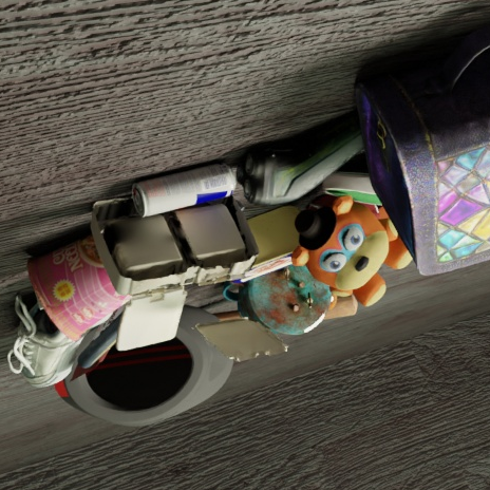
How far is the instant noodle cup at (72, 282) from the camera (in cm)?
98.1
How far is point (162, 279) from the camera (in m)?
1.09
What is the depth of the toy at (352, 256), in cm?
112.9
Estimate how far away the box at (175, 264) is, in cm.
92.0
